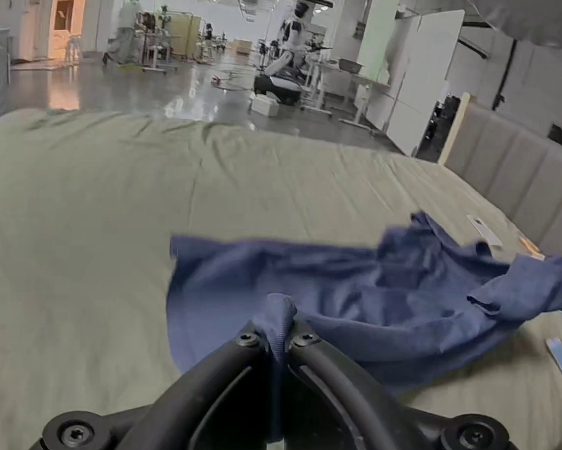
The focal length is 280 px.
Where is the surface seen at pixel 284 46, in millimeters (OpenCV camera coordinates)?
(55, -2513, 3408)

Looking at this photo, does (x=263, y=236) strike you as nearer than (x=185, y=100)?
Yes

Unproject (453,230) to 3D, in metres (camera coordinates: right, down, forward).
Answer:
(0.475, 0.024, 0.678)

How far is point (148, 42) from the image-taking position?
15.799ft

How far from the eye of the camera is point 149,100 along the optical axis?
2.867 meters

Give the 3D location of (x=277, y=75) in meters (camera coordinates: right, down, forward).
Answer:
(-0.049, -2.229, 3.774)

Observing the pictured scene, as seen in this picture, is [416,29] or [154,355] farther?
[416,29]

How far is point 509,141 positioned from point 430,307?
899mm

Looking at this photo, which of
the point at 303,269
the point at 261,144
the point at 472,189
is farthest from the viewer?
the point at 472,189

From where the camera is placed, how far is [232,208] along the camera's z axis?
0.531m

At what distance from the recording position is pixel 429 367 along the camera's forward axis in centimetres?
29.6

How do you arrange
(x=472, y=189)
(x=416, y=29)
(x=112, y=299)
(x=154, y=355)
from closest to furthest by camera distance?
1. (x=154, y=355)
2. (x=112, y=299)
3. (x=472, y=189)
4. (x=416, y=29)

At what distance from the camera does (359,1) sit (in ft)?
14.683

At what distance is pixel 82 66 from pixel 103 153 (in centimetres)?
602.2

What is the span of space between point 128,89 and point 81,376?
13.317ft

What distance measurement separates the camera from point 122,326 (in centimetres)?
28.0

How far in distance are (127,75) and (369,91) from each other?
4.147m

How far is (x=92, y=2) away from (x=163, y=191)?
24.233 ft

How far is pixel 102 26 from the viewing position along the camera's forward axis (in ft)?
14.584

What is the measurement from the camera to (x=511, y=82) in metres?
6.156

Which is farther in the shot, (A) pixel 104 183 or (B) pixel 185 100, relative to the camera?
(B) pixel 185 100

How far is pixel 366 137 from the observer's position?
3416 mm

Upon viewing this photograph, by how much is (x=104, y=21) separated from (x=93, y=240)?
7.199m
